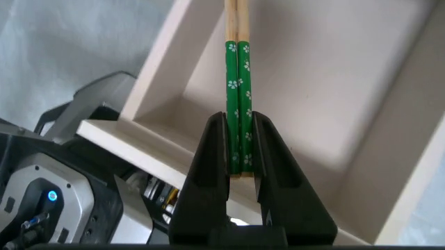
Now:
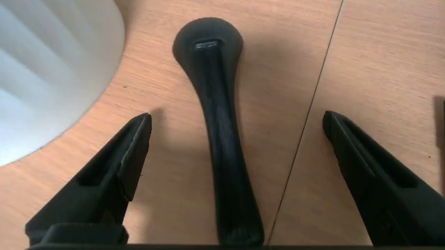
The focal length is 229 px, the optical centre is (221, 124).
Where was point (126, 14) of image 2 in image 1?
out of view
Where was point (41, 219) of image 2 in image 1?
on the gripper
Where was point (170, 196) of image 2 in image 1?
out of view
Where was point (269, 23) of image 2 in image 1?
out of view
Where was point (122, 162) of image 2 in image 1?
on the gripper
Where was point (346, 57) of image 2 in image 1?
out of view
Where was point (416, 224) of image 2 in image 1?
on the gripper
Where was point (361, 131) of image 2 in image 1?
on the gripper
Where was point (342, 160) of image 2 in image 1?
on the gripper
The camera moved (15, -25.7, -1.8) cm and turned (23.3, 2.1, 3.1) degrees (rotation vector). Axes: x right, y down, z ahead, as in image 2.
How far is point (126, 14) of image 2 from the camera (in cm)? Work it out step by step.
Match in image 1: out of view, so can't triangulate
Depth ≈ 18.0 cm
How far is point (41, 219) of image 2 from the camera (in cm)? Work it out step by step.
Match in image 1: it moves with the camera, so can't triangulate
Depth ≈ 6.1 cm
